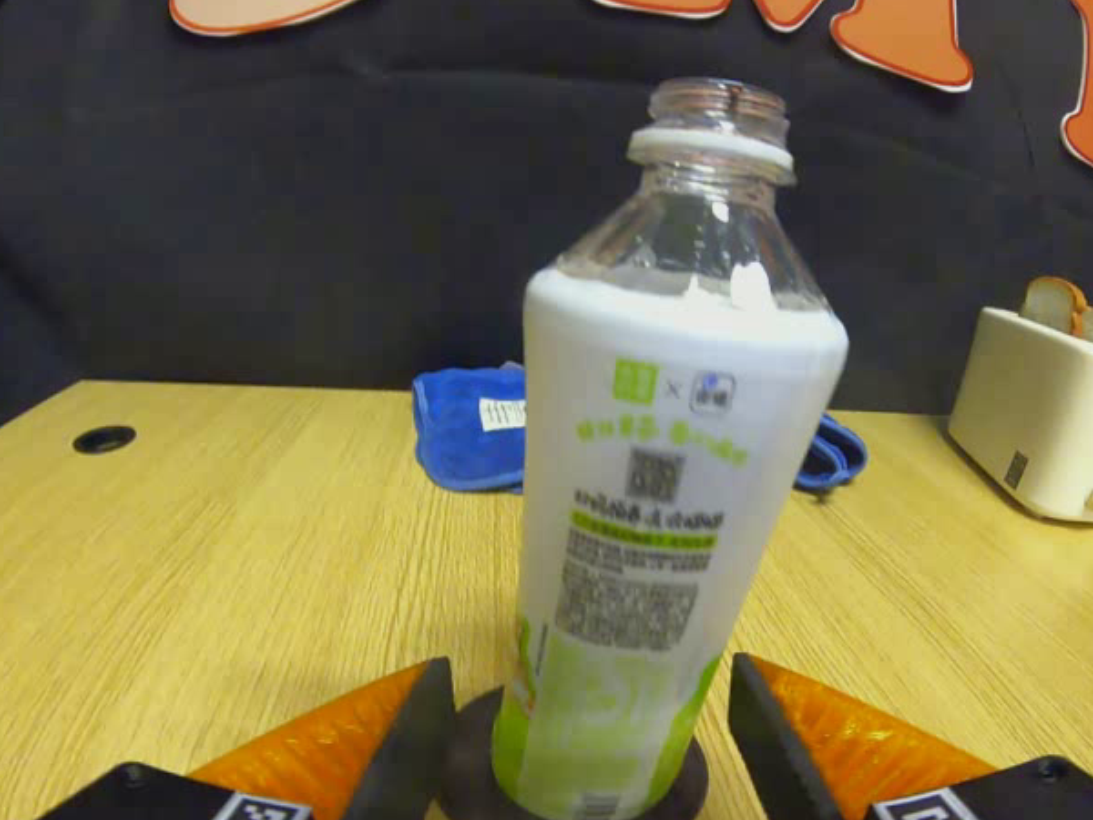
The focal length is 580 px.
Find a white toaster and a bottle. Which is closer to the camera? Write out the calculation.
White toaster: at (1061, 398), depth ≈ 34.8 cm
Bottle: at (680, 325), depth ≈ 8.0 cm
Compare the depths: 8.0 < 34.8
Closer: bottle
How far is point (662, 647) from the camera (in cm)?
10.4
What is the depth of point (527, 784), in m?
0.13
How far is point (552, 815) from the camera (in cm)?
13.2
